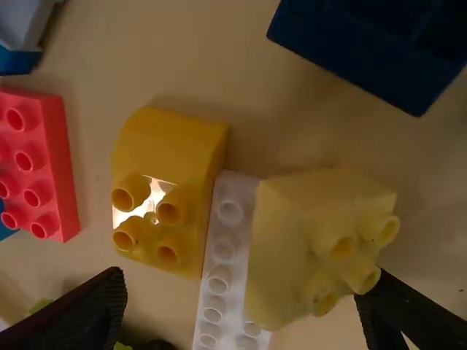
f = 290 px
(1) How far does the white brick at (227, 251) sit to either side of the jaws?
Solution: left 0.5 centimetres
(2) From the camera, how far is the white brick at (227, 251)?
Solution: 9.9 centimetres
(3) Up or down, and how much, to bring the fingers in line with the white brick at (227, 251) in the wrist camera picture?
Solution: up 0.6 centimetres
